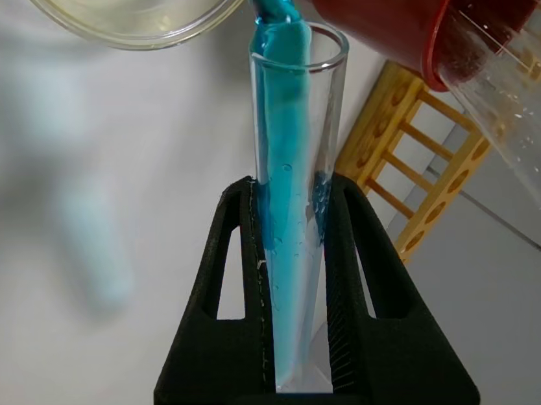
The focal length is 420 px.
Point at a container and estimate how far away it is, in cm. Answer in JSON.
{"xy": [123, 14], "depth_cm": 16.2}
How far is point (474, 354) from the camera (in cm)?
51.7
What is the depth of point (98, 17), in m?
0.156
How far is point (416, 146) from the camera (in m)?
0.449
